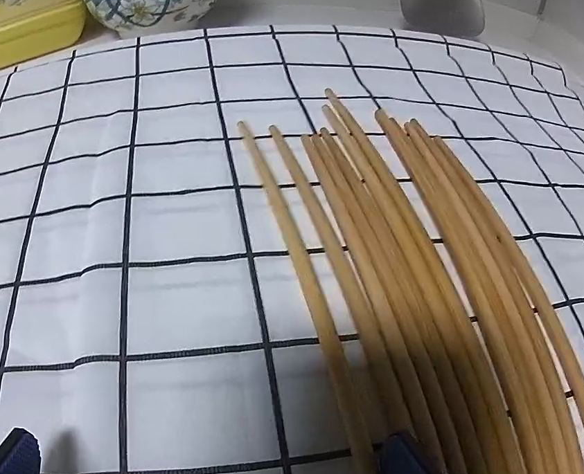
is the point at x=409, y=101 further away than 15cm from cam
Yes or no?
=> Yes
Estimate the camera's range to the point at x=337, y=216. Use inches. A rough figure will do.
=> 7in
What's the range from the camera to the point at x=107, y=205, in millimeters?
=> 171mm
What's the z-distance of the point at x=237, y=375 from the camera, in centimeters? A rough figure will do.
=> 13cm
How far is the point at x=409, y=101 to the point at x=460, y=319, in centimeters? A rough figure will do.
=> 16cm
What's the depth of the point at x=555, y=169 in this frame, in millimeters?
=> 238mm
